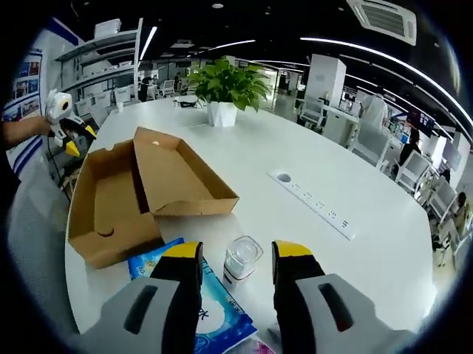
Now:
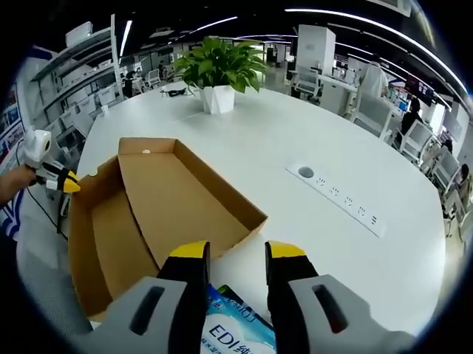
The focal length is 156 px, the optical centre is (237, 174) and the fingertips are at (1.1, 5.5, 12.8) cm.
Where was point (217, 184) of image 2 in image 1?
[207, 175]
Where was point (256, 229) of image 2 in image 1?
[227, 202]
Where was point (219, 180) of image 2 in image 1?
[209, 171]
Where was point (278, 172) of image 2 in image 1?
[260, 175]
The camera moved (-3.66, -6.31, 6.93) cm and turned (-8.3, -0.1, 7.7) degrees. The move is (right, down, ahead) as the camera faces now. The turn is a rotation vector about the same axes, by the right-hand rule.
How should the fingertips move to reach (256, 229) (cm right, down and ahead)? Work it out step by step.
Same point in image 1: (227, 202)
Lens distortion: small
Without the rotation = (227, 202) rotated by (8.3, 0.1, -7.7) degrees = (230, 180)
Parallax in y = 180 - 229 = -49 px
Pixels from centre = 180 - 174 = 6 px
Depth = (focal length × move down - pixels from centre × move ahead) / parallax = (156 × (-6.31) - 6 × 6.93) / (-49) = (-984.36 - 41.58) / (-49) = -1025.94 / (-49) = 20.9 cm
Right of the camera ≈ 2.6 cm
Down from the camera ≈ 7.7 cm
Offset = (right, down, depth) - fingertips = (2.6, 7.7, 20.9) - (1.1, 5.5, 12.8) = (1.5, 2.2, 8.1) cm
Would closing now pinch that exact spot? no
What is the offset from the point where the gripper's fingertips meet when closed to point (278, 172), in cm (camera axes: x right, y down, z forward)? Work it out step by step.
Same point in image 1: (260, 175)
Lens distortion: small
Without the rotation = (260, 175) rotated by (8.3, 0.1, -7.7) degrees = (259, 149)
Parallax in y = 149 - 172 = -23 px
Pixels from centre = 149 - 174 = -25 px
Depth = (focal length × move down - pixels from centre × move ahead) / parallax = (156 × (-6.31) - (-25) × 6.93) / (-23) = (-984.36 - (-173.25)) / (-23) = -811.11 / (-23) = 35.3 cm
Right of the camera ≈ 9.5 cm
Down from the camera ≈ -0.6 cm
Offset = (right, down, depth) - fingertips = (9.5, -0.6, 35.3) - (1.1, 5.5, 12.8) = (8.4, -6.1, 22.5) cm
Would closing now pinch that exact spot? no
